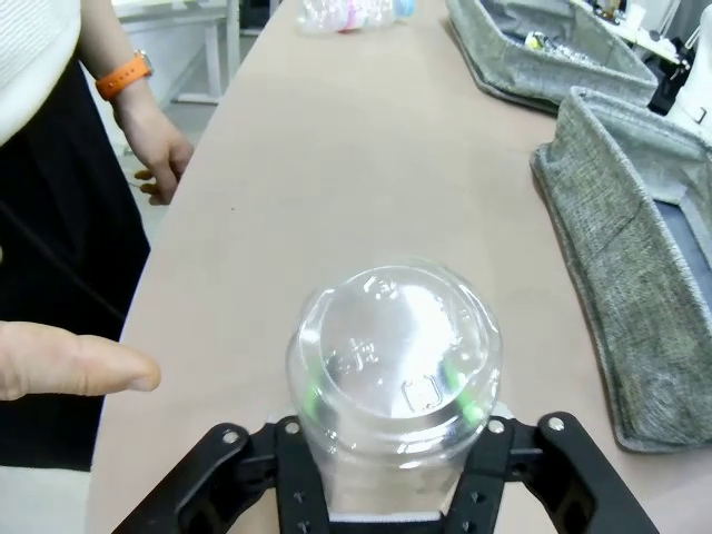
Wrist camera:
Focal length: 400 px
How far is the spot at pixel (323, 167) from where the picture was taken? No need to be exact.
Roughly 12 inches
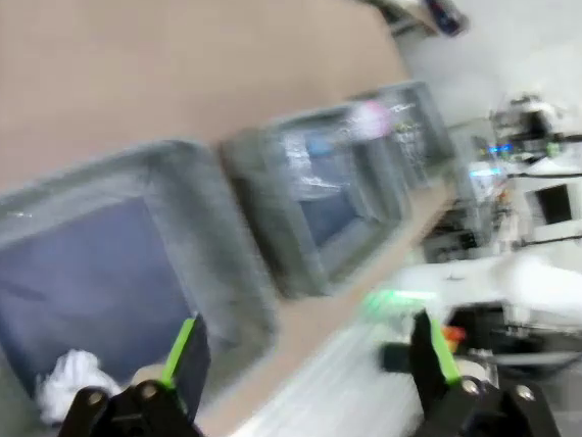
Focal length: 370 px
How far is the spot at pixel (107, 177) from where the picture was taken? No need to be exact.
Roughly 13 inches
